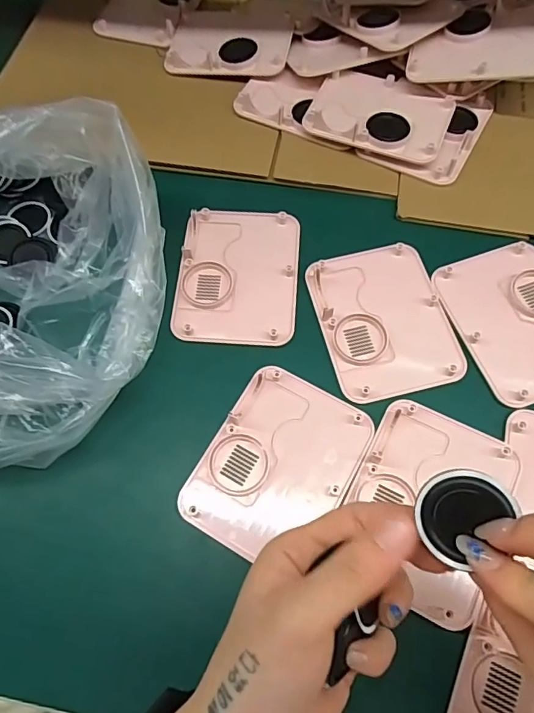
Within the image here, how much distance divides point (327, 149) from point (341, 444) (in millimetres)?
275

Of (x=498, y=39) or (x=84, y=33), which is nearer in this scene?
(x=498, y=39)

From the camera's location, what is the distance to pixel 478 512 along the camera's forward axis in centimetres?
18.9

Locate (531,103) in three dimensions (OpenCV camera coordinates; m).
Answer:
(0.259, -0.247, 0.476)

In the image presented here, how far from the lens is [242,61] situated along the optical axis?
486 millimetres

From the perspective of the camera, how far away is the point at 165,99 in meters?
0.469

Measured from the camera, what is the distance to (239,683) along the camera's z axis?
0.584ft

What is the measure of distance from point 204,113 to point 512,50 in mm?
281

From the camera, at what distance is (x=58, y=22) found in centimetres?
53.1

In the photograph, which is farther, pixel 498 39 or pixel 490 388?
pixel 498 39

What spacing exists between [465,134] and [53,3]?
0.479 metres

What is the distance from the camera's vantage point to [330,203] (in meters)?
0.432

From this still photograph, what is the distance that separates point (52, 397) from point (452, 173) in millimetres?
377

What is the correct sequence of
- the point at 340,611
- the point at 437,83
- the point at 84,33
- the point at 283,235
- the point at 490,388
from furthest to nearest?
the point at 84,33, the point at 437,83, the point at 283,235, the point at 490,388, the point at 340,611

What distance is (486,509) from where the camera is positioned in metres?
0.188

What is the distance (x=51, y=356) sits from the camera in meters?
0.335

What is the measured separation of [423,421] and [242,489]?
13.6 centimetres

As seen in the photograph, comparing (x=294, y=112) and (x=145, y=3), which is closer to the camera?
(x=294, y=112)

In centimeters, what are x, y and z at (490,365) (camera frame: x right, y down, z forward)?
(16.8, 0.7, 36.5)

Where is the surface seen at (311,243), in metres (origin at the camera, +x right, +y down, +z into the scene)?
(0.038, -0.096, 0.413)

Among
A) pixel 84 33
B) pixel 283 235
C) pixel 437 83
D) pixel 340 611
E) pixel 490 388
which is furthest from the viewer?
pixel 84 33

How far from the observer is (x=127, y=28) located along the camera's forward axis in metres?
0.525

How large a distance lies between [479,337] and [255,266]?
0.184 meters
